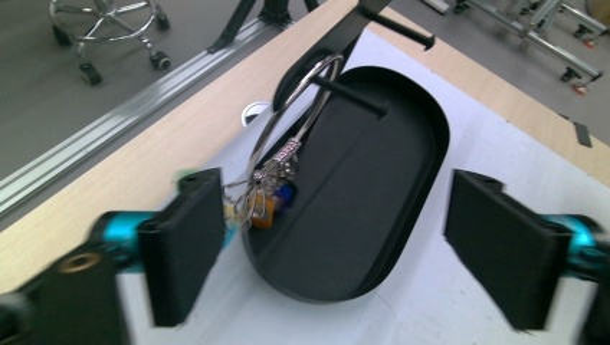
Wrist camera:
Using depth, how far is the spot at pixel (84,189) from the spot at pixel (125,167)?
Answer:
4.0 centimetres
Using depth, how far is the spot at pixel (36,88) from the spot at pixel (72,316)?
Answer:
131.5 centimetres
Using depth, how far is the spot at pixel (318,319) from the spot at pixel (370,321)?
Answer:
4.7 centimetres
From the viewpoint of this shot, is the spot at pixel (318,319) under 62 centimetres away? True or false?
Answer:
true
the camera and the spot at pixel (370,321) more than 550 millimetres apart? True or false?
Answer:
false
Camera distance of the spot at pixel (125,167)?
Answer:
31.2 centimetres
